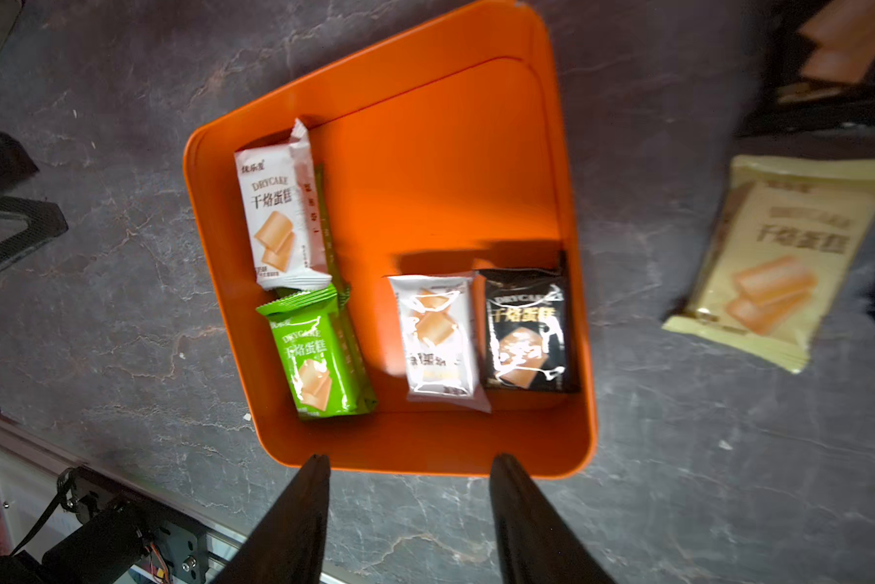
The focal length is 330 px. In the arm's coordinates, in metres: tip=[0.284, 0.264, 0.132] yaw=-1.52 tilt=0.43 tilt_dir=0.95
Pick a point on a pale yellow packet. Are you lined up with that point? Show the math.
Pale yellow packet: at (746, 313)
Spot straight below the gripper: (467, 350)
Gap right in the image ≈ 0.122 m
Gap up in the image ≈ 0.030 m
Image right, in the arm's axes = (cos(yaw), sin(yaw)) = (cos(-1.52), sin(-1.52)) = (0.051, -0.999)
Image up, in the arm's axes = (-sin(yaw), cos(yaw)) = (0.999, 0.051)
Move = gap right × image right + gap up × image up = 0.122 × (0.051, -0.999) + 0.030 × (0.999, 0.051) = (0.036, -0.120) m
New position = tip + move = (0.284, 0.264) + (0.036, -0.120) = (0.320, 0.144) m
Length of the move = √(0.036² + (-0.120)²) = 0.125 m
Lined up (within 0.02 m)? 0.125 ≥ 0.02, so no
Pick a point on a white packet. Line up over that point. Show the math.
White packet: at (276, 168)
Spot straight below the gripper: (467, 350)
Gap right in the image ≈ -0.109 m
Gap up in the image ≈ 0.094 m
Image right, in the arm's axes = (cos(yaw), sin(yaw)) = (cos(-1.52), sin(-1.52)) = (0.051, -0.999)
Image up, in the arm's axes = (-sin(yaw), cos(yaw)) = (0.999, 0.051)
Move = gap right × image right + gap up × image up = -0.109 × (0.051, -0.999) + 0.094 × (0.999, 0.051) = (0.088, 0.114) m
New position = tip + move = (0.284, 0.264) + (0.088, 0.114) = (0.372, 0.378) m
Length of the move = √(0.088² + 0.114²) = 0.144 m
Lined up before moving (within 0.02 m)? 0.144 ≥ 0.02, so no
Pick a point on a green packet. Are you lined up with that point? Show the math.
Green packet: at (311, 327)
Spot straight below the gripper: (467, 350)
Gap right in the image ≈ -0.093 m
Gap up in the image ≈ 0.008 m
Image right, in the arm's axes = (cos(yaw), sin(yaw)) = (cos(-1.52), sin(-1.52)) = (0.051, -0.999)
Image up, in the arm's axes = (-sin(yaw), cos(yaw)) = (0.999, 0.051)
Move = gap right × image right + gap up × image up = -0.093 × (0.051, -0.999) + 0.008 × (0.999, 0.051) = (0.003, 0.093) m
New position = tip + move = (0.284, 0.264) + (0.003, 0.093) = (0.287, 0.357) m
Length of the move = √(0.003² + 0.093²) = 0.093 m
Lined up (within 0.02 m)? 0.093 ≥ 0.02, so no
